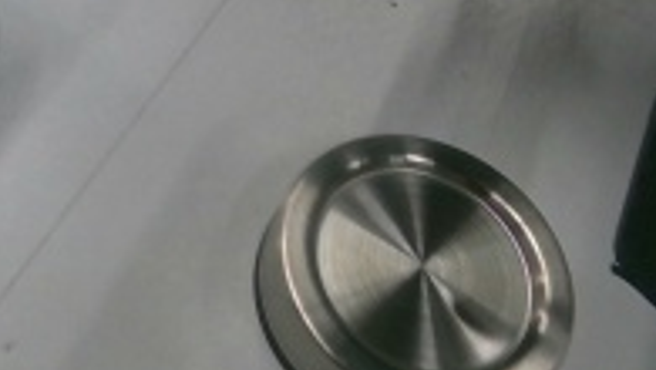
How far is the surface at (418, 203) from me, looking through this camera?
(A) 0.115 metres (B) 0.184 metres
B
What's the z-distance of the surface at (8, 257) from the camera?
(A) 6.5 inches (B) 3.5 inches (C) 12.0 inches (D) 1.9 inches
A
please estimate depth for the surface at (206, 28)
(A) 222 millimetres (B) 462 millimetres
A
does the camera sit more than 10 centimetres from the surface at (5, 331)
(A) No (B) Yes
B
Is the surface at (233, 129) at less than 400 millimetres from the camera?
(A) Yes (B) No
A
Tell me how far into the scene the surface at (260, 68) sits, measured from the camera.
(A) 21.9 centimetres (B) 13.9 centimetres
A
